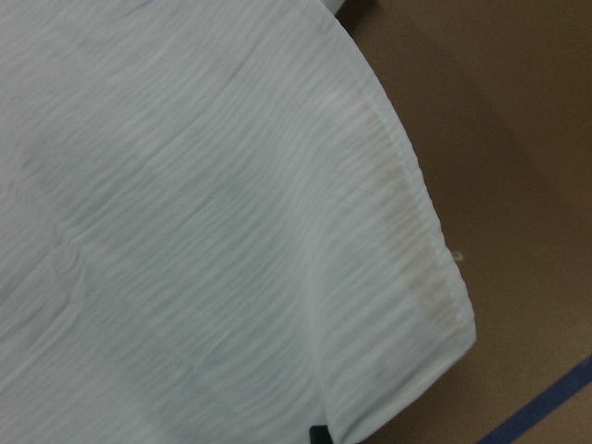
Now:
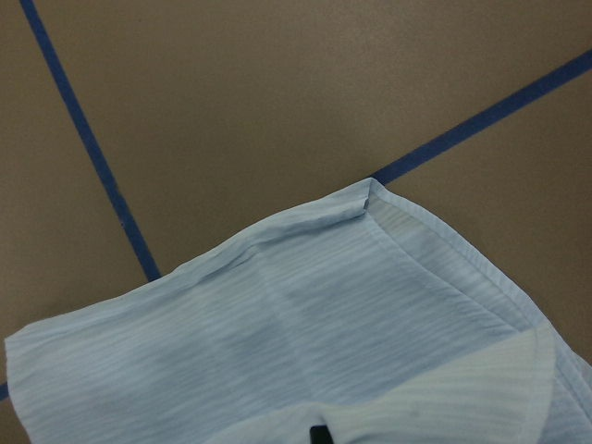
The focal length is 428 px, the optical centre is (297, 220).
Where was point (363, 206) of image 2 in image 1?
out of view
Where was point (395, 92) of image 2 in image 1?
out of view
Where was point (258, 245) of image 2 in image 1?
out of view
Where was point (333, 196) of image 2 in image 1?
out of view
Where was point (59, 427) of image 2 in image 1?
out of view
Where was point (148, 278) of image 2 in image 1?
out of view
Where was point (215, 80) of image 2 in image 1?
out of view
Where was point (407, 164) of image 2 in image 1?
out of view
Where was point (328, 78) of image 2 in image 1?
out of view
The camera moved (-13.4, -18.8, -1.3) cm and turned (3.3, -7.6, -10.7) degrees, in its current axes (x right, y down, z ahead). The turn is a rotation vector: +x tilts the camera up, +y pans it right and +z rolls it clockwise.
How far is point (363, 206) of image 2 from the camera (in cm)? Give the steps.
Match in image 1: out of view, so can't triangulate
Depth by eye ≈ 26.0 cm
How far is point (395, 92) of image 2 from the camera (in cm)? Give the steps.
Match in image 1: out of view, so can't triangulate
Depth by eye ≈ 26.4 cm
